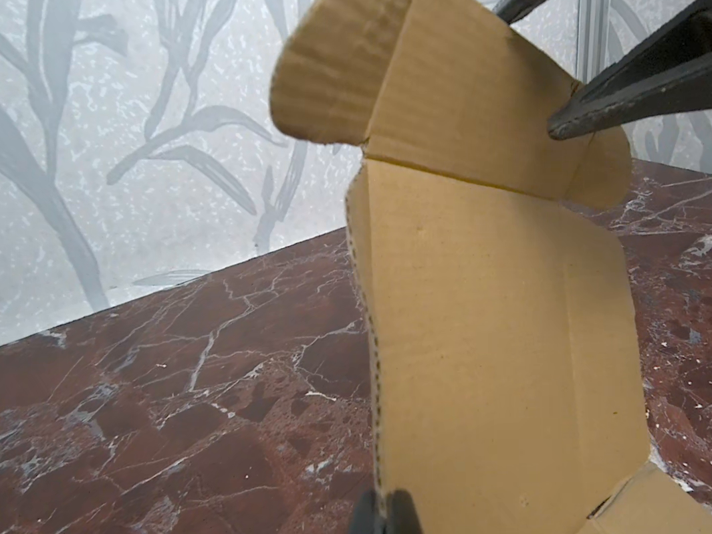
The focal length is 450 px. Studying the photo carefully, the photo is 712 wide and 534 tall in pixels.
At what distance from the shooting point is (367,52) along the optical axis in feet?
0.387

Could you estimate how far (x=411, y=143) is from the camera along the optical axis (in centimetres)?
13.9

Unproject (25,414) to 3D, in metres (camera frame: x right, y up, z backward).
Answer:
(-0.277, -0.117, -0.407)

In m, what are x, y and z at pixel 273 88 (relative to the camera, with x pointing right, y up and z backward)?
(-0.019, 0.039, -0.107)

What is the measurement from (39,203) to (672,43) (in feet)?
1.947

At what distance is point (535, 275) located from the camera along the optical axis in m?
0.193

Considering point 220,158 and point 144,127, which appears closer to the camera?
point 144,127

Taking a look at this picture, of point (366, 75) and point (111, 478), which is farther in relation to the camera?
point (111, 478)

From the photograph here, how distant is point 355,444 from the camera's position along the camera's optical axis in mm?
311

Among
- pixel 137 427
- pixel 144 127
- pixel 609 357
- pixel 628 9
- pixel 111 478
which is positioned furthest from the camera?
pixel 628 9

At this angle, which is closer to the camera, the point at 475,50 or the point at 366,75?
the point at 366,75

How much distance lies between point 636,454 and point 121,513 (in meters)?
0.313

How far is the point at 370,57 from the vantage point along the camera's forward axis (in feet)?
0.390

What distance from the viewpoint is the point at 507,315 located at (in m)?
0.176

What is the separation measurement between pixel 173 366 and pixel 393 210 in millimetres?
356

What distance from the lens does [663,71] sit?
0.149 m

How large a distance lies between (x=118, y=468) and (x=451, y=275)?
0.299 meters

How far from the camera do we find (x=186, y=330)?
47.5 centimetres

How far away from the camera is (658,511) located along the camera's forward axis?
8.93 inches

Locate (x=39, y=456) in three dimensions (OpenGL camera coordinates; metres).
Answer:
(-0.236, -0.134, -0.361)

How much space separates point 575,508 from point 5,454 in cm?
40.6

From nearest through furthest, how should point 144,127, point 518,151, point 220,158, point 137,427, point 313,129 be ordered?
point 313,129 < point 518,151 < point 137,427 < point 144,127 < point 220,158

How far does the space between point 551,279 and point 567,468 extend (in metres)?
0.080
